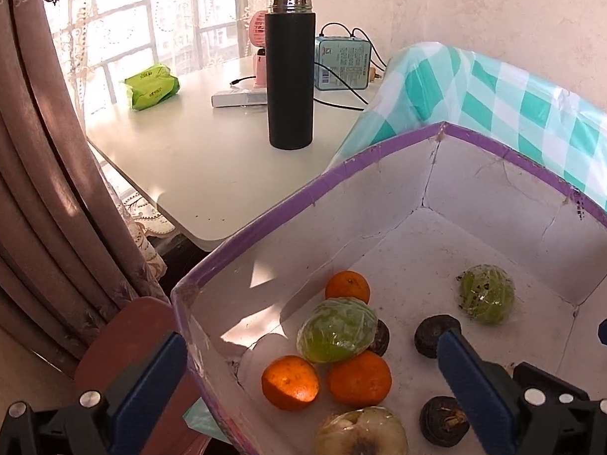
How do the purple-rimmed box and the dark fruit located at (443, 420) compare, which is closer to the camera? Answer: the dark fruit
Could you tell me the width of the green plastic-wrapped fruit located at (340, 328)? Answer: approximately 0.056 m
Range to the green plastic-wrapped fruit located at (340, 328)? Answer: approximately 0.203 m
